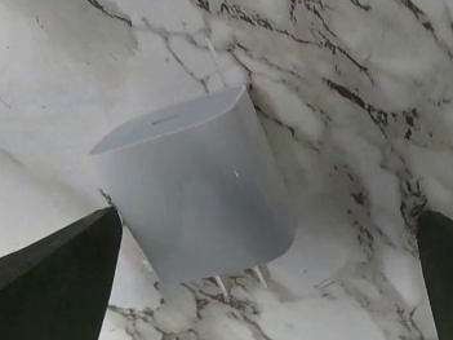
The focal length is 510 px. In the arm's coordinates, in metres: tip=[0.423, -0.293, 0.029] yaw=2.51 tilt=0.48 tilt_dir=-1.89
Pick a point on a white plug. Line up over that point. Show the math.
White plug: at (199, 182)
Where the gripper would land: (269, 224)
Error right in the picture ≈ -0.013 m
Error up in the picture ≈ 0.023 m
Picture right, in the arm's axes = (cos(yaw), sin(yaw)) = (cos(2.51), sin(2.51)) = (-0.807, 0.590)
Picture up, in the arm's axes = (-sin(yaw), cos(yaw)) = (-0.590, -0.807)
Move = error right × picture right + error up × picture up = -0.013 × (-0.807, 0.590) + 0.023 × (-0.590, -0.807) = (-0.003, -0.026) m
Goal = tip + move = (0.423, -0.293) + (-0.003, -0.026) = (0.420, -0.319) m
Length of the move = √((-0.003)² + (-0.026)²) = 0.026 m
Already lined up (within 0.02 m)? 0.026 ≥ 0.02, so no
